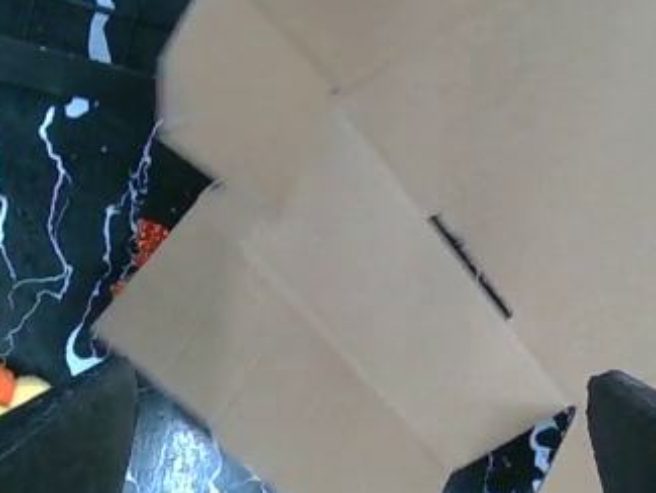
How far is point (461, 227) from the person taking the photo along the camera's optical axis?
301 mm

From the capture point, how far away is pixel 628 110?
25.9 centimetres

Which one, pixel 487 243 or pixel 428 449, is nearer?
pixel 487 243

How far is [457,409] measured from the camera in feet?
1.12

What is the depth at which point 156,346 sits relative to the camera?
10.82 inches

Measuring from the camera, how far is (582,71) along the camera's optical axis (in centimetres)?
25.4

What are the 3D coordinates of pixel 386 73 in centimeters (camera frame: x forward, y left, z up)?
(26.7, -2.0, 5.8)

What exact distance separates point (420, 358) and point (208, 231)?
10.4 cm

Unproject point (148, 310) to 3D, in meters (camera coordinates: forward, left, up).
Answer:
(0.275, 0.062, -0.022)

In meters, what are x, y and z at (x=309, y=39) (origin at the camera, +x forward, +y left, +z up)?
(0.257, 0.006, 0.066)

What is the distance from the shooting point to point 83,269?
31.4 cm

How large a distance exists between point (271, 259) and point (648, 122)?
0.468 ft

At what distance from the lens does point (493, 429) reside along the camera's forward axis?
0.35m

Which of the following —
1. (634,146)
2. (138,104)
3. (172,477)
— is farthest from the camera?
(172,477)

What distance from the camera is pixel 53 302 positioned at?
309 millimetres

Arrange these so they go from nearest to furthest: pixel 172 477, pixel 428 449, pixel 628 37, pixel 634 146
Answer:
pixel 628 37
pixel 634 146
pixel 172 477
pixel 428 449

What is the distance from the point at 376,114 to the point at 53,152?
12.9 cm

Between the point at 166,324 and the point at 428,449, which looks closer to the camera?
the point at 166,324

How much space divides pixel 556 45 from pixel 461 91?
0.04m

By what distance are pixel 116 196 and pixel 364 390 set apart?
5.01 inches

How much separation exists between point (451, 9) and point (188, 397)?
158 mm

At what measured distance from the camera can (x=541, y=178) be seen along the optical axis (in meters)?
0.28

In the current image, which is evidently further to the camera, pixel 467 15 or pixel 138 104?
pixel 138 104
